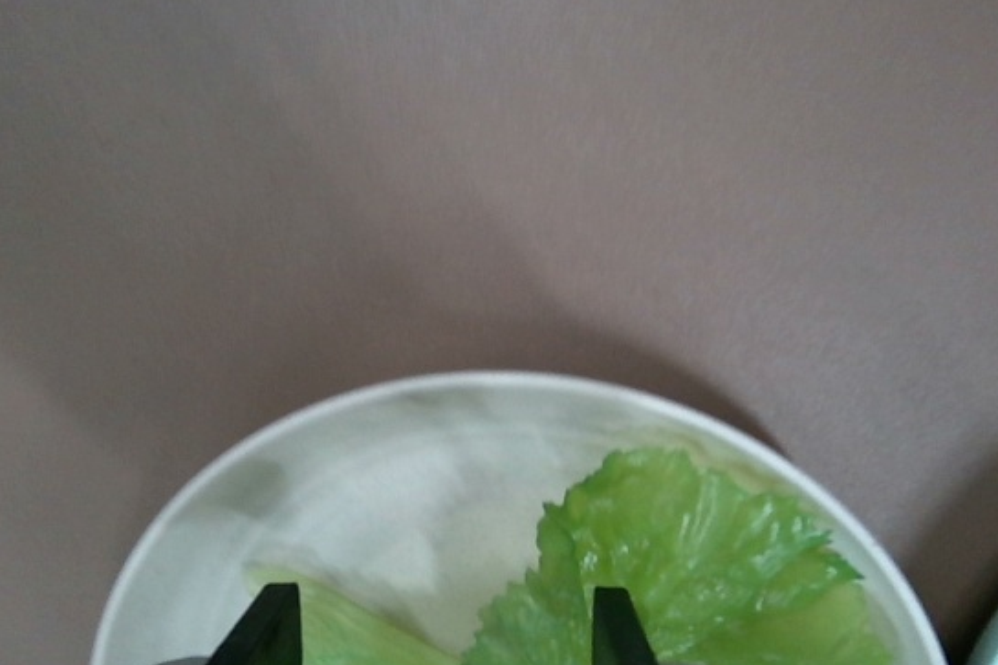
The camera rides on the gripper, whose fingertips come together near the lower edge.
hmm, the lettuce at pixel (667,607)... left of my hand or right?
right
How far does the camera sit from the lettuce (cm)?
17.1cm
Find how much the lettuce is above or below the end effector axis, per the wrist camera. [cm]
up: 0.5cm
